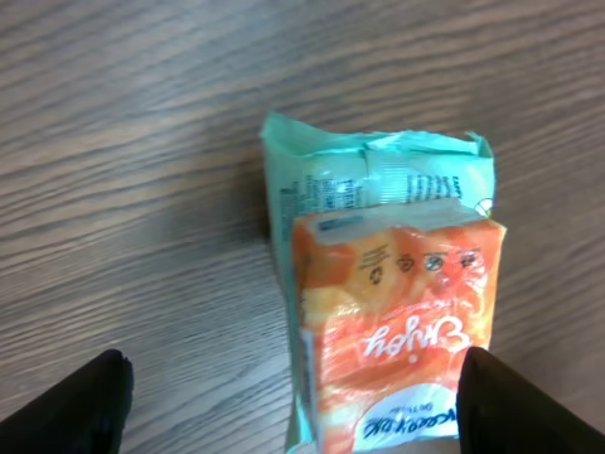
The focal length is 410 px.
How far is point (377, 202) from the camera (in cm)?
12.3
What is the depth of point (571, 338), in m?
0.290
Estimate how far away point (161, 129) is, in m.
0.215
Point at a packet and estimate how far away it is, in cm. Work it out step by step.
Position in the image: (396, 262)
Opposite edges: (300, 330), (491, 322)
Apparent size = sqrt((491 - 300)^2 + (330 - 322)^2) = 191 px
Real size: about 5.5 cm
Depth = focal length * real size / apparent size = 410 * 5.5 / 191 = 11.8 cm
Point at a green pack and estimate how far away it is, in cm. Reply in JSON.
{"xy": [364, 169], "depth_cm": 12.1}
